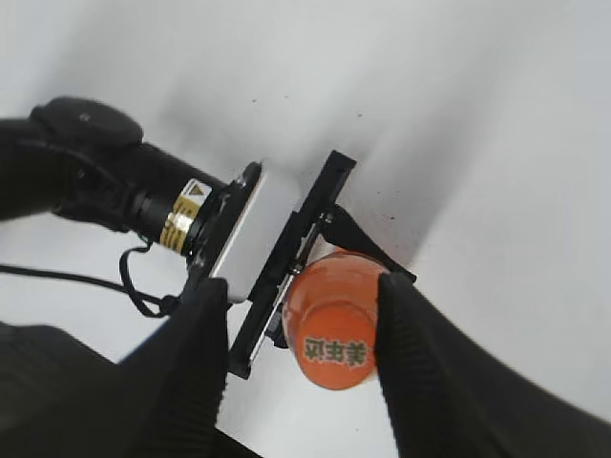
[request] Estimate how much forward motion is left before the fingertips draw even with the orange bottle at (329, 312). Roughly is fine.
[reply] 3 centimetres
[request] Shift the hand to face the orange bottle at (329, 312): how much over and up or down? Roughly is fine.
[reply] 1 centimetre to the right, then 2 centimetres down
